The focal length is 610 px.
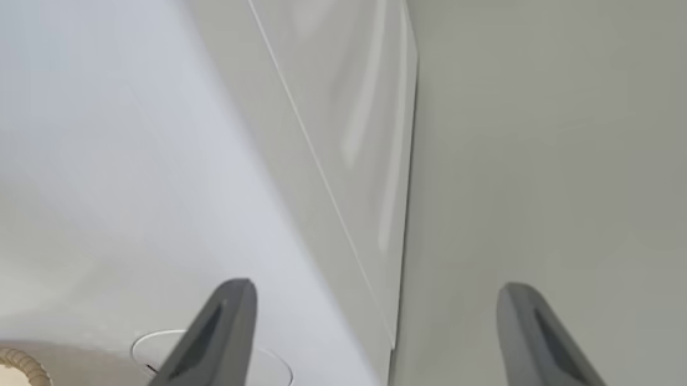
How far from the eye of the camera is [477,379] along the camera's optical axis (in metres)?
0.42

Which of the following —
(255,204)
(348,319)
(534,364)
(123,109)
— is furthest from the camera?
(348,319)

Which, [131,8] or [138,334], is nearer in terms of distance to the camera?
[131,8]

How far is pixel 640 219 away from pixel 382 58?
241 mm

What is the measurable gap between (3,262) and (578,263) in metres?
0.39

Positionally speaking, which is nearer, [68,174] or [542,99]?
[68,174]

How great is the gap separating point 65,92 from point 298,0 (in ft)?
0.41

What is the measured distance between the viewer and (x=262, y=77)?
0.26m

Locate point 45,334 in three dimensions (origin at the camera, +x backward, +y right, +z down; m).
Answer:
(-0.386, -0.187, 0.089)

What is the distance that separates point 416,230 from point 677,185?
216 mm

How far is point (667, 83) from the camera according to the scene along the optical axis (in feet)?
1.88

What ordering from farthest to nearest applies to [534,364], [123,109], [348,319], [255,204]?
[348,319]
[255,204]
[123,109]
[534,364]

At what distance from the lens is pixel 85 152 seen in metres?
0.25

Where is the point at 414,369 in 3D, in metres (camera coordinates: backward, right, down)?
(-0.441, 0.052, 0.128)

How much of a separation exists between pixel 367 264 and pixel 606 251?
20.5 cm

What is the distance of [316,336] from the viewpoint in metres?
0.35

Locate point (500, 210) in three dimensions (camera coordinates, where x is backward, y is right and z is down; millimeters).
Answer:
(-523, 136, 15)

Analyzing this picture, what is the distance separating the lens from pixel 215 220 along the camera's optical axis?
27.8 centimetres

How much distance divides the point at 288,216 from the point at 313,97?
0.241 ft

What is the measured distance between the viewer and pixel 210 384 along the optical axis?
80mm

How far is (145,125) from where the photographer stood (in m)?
0.24

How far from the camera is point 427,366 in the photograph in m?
0.44

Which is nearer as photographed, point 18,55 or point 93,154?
point 18,55
